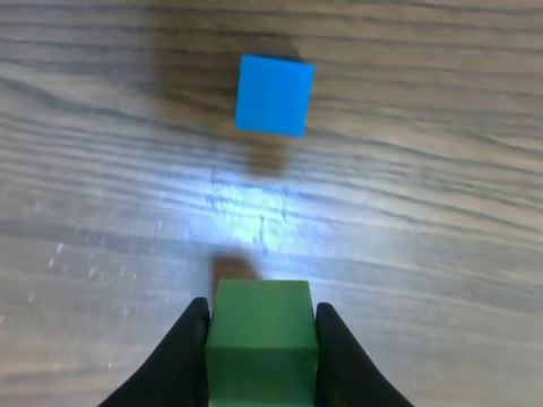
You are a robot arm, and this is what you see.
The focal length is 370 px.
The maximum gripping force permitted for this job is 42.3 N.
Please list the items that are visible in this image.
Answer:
Blue block, green block, dark gripper fingers, wood-grain surface
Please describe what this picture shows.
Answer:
A green block is positioned between two dark gripper fingers above a shiny wood-grain surface, on which a blue block is also visible.
What's the range from the camera to the spot at pixel x=334, y=241? Give it in meters.
Answer:
That's 0.188 metres.
Need the farther of the spot at pixel x=295, y=340 and the spot at pixel x=434, y=93 from the camera.
Answer:
The spot at pixel x=434, y=93 is deeper.
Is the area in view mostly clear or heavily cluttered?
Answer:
Mostly clear
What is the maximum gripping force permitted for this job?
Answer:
42.3 N
Depth of the spot at pixel x=318, y=155 from the viewer? Give it in meters.
Answer:
Somewhere near 0.172 metres.
Can you tell me which is farther away, the small green cube at pixel x=260, y=317 or the small blue cube at pixel x=274, y=95?
Answer:
It would be the small blue cube.
